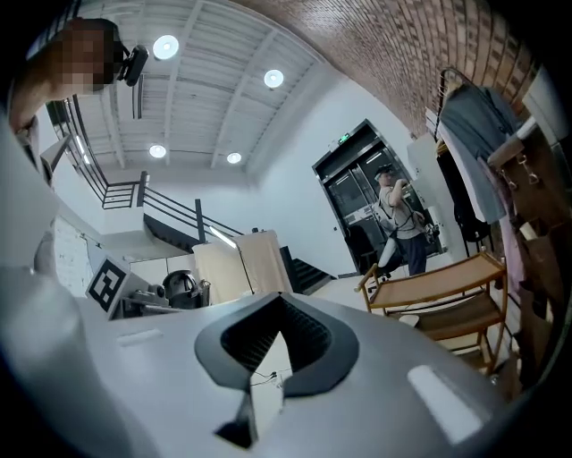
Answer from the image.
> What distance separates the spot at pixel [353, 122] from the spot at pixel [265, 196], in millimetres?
~4091 mm
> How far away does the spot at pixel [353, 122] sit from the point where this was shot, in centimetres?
~259.8 cm
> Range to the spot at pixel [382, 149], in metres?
~2.360 m
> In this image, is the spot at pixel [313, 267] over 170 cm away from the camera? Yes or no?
yes
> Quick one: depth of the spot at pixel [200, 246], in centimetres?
~246.4 cm
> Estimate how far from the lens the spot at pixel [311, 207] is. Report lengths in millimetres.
~3956 mm
